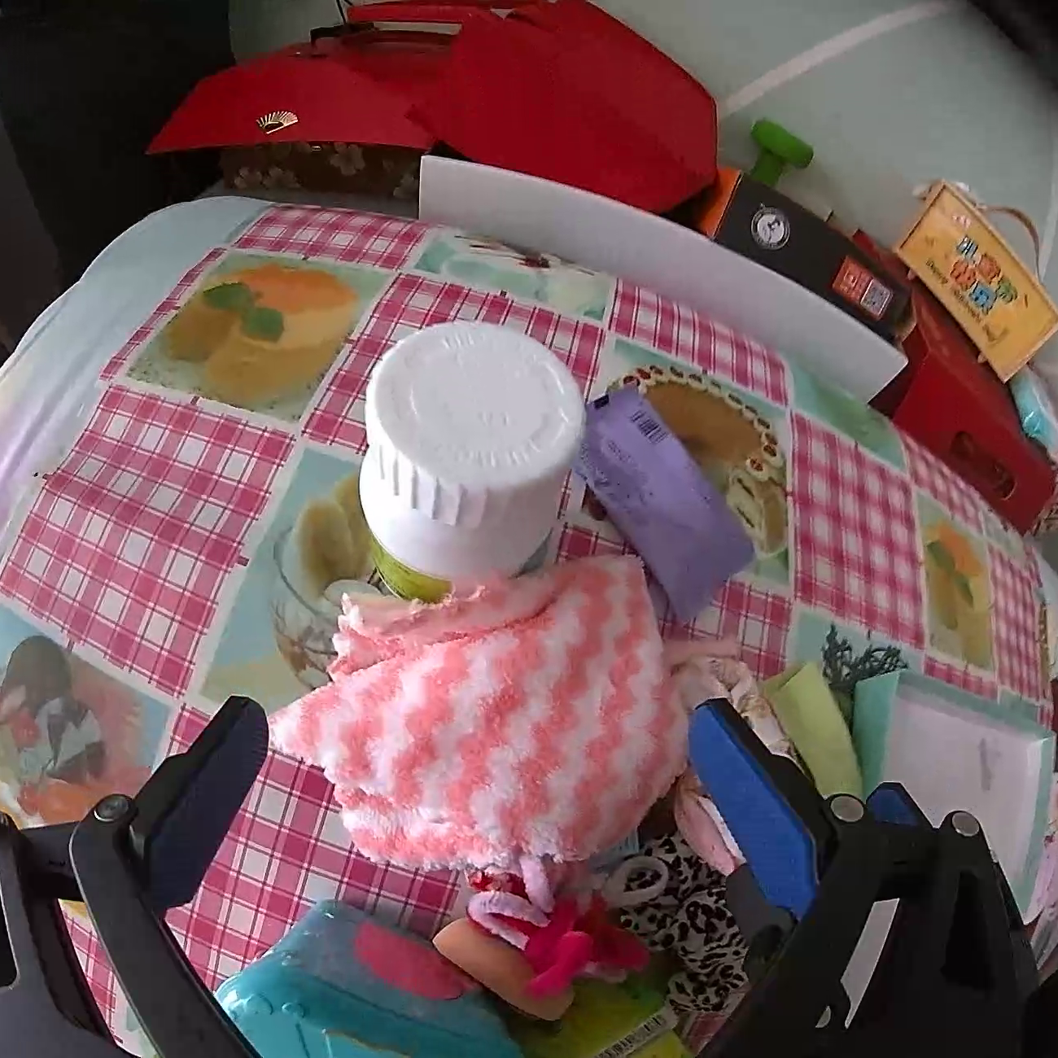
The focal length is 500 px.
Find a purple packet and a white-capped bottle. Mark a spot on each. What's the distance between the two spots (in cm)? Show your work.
Purple packet: pixel (657, 497), depth: about 20.5 cm
White-capped bottle: pixel (469, 456), depth: about 10.2 cm
Offset across the image: about 8.0 cm
Depth offset = 20.5 - 10.2 = 10.3 cm
Distance = sqrt(offset across the image^2 + depth offset^2) = sqrt(8.0^2 + 10.3^2) = 13.0 cm
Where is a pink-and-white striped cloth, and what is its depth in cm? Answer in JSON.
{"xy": [502, 717], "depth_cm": 13.6}
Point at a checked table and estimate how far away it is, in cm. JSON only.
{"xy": [152, 489], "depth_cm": 19.3}
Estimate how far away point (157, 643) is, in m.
0.171
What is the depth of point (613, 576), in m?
0.168
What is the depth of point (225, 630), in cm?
17.8
